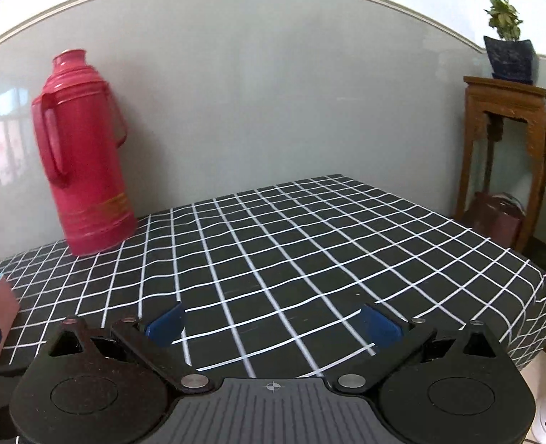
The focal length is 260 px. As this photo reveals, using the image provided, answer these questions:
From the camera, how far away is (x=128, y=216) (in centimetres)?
43.0

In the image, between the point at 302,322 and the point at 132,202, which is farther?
the point at 132,202

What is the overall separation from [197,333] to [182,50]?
1.721 ft

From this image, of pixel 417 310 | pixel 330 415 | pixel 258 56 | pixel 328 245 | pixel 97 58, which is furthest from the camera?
pixel 258 56

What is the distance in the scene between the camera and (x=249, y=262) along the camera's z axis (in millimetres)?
323

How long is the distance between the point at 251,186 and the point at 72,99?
41.7 cm

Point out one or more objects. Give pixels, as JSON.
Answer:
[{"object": "carved wooden stand", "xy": [536, 133]}, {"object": "potted plant", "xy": [510, 52]}]

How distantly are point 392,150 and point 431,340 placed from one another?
2.507 ft

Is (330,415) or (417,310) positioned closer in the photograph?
(330,415)

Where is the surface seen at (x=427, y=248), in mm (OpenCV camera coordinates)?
(202, 32, 309)

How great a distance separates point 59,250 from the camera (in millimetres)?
400

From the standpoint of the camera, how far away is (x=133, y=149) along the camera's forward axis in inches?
18.89

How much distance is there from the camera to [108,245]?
38.8cm

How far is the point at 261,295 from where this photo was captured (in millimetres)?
265

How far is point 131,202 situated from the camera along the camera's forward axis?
0.511 metres

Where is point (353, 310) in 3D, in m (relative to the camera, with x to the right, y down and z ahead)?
(0.074, 0.081, 0.230)

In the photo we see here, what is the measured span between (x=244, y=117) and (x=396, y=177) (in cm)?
49.5

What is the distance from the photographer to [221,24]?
17.91 inches
